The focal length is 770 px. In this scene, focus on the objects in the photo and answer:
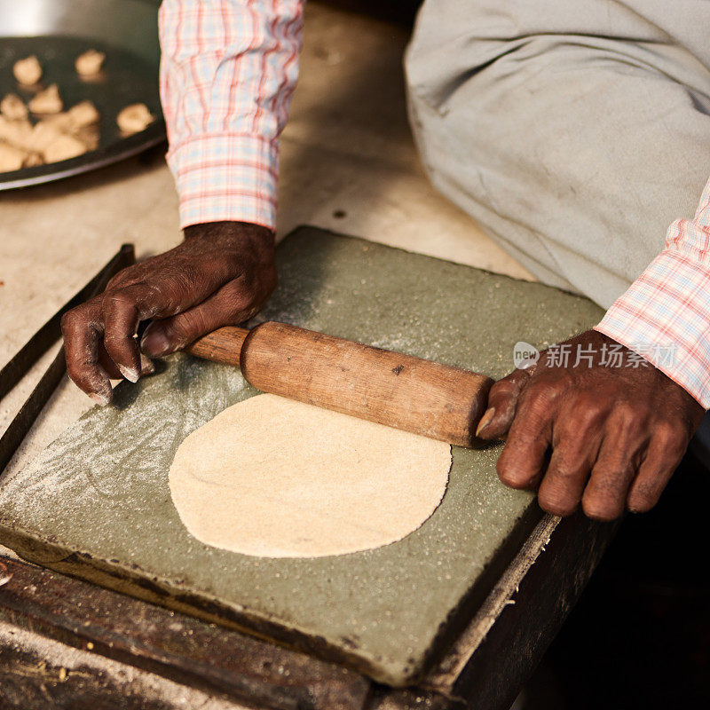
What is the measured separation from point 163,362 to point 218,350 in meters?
0.16

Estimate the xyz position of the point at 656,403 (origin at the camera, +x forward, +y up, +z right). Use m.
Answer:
(1.26, -0.08, 0.49)

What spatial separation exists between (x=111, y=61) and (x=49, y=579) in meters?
2.31

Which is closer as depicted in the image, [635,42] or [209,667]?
[209,667]

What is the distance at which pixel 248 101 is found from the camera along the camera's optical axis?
1755 millimetres

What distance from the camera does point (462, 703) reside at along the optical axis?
1136mm

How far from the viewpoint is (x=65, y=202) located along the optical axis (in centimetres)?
242

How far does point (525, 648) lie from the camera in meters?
1.39

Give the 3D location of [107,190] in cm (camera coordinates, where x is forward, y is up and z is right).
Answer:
(250, 54, -80)

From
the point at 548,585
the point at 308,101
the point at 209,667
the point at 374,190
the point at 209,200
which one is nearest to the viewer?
the point at 209,667

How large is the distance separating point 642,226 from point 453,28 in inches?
29.7

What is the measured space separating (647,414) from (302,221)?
141cm

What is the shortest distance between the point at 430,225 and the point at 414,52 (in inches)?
19.5

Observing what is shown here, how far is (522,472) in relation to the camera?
1.26 m

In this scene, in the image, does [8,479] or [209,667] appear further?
[8,479]

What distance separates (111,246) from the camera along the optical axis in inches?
88.0

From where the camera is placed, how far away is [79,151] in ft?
7.95

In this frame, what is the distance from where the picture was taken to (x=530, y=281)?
1.90 metres

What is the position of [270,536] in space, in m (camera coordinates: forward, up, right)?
(1.27, -0.30, -0.14)

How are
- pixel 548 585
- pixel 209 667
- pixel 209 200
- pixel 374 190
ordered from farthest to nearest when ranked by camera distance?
pixel 374 190
pixel 209 200
pixel 548 585
pixel 209 667

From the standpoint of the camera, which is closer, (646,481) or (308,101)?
(646,481)

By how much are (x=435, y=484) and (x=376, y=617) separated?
28 cm

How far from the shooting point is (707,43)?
1696mm
